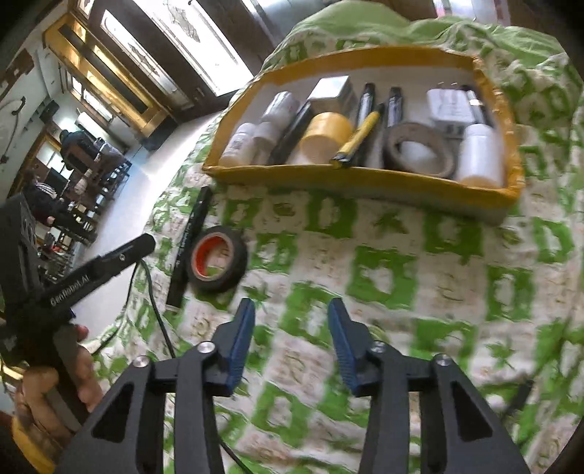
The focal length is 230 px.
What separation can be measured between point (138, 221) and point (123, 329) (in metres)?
1.691

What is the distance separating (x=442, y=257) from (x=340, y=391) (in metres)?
0.104

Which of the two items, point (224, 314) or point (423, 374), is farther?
point (224, 314)

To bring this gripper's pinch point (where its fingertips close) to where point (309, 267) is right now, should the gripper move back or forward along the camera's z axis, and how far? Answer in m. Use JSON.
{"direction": "forward", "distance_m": 0.034}

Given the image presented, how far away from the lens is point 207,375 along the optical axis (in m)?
0.065

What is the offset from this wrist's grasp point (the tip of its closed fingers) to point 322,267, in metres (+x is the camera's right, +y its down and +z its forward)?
(0.021, -0.021, 0.029)

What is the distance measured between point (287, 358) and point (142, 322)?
0.174 m

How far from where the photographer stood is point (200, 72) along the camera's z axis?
51.62 inches

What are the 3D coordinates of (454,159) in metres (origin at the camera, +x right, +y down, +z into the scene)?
(0.117, -0.062, 0.121)

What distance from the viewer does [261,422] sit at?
0.405 ft

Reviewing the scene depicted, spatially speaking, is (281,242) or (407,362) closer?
(407,362)

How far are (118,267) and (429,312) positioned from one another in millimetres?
220

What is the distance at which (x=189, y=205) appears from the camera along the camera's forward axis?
245mm

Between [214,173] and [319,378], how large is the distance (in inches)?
8.33

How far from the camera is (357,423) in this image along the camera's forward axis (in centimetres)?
9.9

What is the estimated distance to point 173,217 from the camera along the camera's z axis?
23.6cm

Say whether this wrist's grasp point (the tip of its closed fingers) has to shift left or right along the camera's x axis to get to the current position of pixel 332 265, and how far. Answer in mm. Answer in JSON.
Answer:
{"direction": "right", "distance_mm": 28}

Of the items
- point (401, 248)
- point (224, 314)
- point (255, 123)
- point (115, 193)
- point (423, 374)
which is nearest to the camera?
point (423, 374)

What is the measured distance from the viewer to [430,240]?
127mm

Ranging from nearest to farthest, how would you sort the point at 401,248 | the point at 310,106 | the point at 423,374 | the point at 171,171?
the point at 423,374 → the point at 401,248 → the point at 310,106 → the point at 171,171

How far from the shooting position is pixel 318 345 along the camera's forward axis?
0.133m

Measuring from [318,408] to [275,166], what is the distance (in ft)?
0.566

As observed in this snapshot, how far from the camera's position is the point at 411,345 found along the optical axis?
4.34 inches

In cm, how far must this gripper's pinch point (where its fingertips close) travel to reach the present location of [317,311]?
2.3

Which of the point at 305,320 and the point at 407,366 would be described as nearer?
the point at 407,366

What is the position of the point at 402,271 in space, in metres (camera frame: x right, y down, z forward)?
(0.070, 0.016, 0.129)

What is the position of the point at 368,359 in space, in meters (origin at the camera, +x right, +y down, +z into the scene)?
(0.028, 0.042, 0.072)
